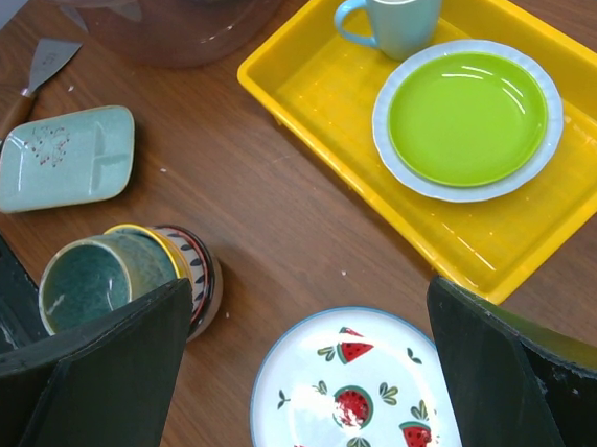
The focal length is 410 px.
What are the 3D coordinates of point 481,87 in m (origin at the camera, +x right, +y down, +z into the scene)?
(0.189, -0.141, 0.420)

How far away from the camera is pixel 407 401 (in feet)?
1.25

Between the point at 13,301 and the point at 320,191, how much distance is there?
1.420 feet

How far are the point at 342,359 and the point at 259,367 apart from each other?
0.09 m

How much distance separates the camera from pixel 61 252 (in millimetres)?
347

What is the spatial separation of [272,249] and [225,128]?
176mm

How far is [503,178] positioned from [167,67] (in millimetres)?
465

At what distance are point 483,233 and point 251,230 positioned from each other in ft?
0.83

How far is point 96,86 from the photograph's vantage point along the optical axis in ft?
2.04

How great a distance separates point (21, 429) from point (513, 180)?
15.96 inches

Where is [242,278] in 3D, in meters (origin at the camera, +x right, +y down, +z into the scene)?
(-0.064, 0.063, 0.472)

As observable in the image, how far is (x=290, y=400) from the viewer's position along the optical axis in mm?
411

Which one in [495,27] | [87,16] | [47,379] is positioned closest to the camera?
[47,379]

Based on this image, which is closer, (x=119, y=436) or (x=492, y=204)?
(x=119, y=436)

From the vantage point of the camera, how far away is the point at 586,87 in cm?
39.3

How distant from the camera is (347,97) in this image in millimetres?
496

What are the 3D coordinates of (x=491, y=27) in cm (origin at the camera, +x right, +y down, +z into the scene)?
(20.7, -21.0, 43.6)

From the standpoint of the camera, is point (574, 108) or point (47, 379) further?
point (574, 108)

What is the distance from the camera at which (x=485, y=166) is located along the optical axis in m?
0.40

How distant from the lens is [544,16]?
1.510ft

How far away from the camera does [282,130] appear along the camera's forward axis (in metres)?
0.51

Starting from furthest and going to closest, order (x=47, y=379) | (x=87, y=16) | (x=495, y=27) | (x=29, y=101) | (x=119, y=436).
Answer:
(x=29, y=101), (x=87, y=16), (x=495, y=27), (x=119, y=436), (x=47, y=379)

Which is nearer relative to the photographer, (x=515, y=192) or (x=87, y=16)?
(x=515, y=192)
